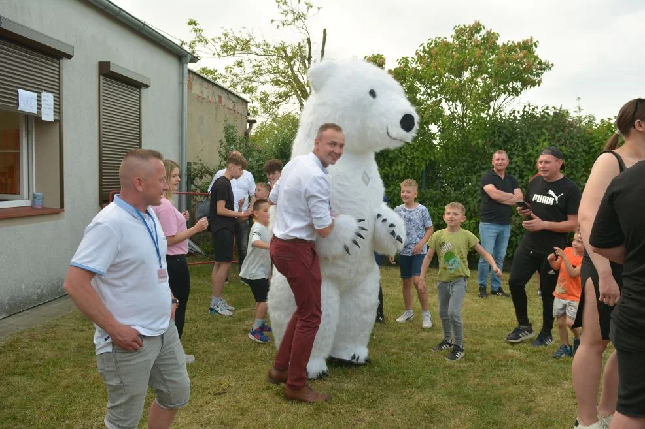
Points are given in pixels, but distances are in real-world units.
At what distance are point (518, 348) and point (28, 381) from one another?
4.01 meters

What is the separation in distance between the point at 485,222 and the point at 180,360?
5.50m

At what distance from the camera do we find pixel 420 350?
486 cm

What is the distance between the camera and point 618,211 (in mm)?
2178

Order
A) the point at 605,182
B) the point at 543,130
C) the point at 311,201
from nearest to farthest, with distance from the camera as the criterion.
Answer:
1. the point at 605,182
2. the point at 311,201
3. the point at 543,130

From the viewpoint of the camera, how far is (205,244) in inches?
388

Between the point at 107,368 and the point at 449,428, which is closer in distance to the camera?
the point at 107,368

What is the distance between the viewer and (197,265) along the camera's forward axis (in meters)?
8.78

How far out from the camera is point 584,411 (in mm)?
3057

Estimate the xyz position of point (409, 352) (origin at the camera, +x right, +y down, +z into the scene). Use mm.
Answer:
(758, 1213, 4801)

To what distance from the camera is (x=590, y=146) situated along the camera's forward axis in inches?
351

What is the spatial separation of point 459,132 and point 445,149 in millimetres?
367

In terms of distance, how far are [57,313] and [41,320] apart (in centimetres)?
32

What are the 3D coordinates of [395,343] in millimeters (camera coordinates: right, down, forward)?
(678, 1198, 5105)

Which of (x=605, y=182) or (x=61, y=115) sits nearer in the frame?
(x=605, y=182)

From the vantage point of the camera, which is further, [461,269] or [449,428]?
[461,269]

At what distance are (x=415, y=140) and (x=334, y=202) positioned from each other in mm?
5262

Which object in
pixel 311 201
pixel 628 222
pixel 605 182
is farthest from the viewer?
pixel 311 201

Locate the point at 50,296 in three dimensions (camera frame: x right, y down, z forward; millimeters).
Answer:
(-3181, 955, 6410)

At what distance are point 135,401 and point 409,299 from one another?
153 inches

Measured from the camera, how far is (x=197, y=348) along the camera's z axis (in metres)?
4.84

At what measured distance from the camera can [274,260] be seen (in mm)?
3701

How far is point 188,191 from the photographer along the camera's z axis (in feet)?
34.0
